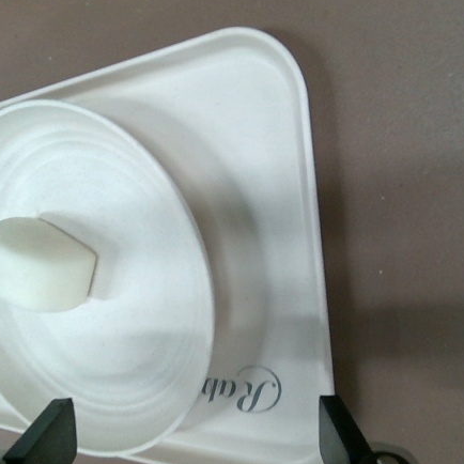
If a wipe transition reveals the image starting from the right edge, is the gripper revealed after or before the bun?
Before.
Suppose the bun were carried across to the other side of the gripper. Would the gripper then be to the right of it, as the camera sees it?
No.
